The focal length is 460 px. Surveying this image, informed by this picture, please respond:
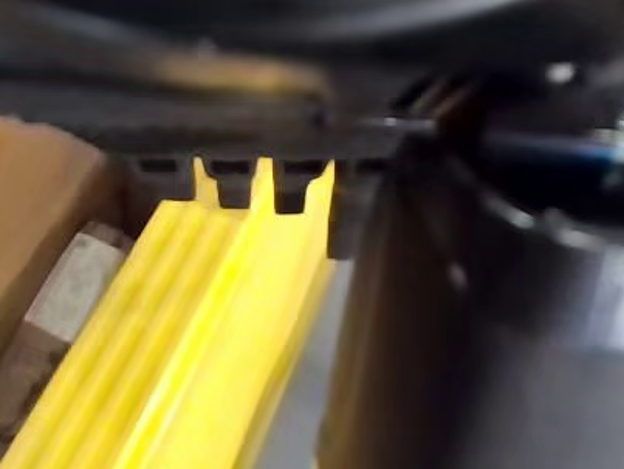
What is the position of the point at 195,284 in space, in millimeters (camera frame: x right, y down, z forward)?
(-53, 23, 207)

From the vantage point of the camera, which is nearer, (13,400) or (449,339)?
(449,339)

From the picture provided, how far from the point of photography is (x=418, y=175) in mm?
56

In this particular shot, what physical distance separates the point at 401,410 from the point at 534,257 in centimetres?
2.5

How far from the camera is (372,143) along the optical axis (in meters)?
0.070

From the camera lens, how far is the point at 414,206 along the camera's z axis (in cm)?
5.5

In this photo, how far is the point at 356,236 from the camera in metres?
0.125

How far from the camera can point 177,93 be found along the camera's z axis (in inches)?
2.14

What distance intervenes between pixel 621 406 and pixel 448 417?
0.65 inches

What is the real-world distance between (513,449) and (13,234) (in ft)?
1.656

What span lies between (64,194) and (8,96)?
45.0 centimetres

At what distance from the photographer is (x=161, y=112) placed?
58 mm

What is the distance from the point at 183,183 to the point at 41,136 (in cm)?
41.4

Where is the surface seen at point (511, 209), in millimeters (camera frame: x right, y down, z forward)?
(19, -2, 46)

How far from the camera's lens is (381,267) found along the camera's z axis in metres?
0.060

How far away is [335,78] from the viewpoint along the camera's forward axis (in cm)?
5.2

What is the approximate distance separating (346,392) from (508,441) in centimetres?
2.3

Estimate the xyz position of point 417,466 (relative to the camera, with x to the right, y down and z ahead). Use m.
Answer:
(0.013, 0.028, 0.057)

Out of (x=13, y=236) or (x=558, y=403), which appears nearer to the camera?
(x=558, y=403)

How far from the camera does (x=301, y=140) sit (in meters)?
0.072

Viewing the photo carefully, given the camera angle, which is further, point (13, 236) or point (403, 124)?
point (13, 236)
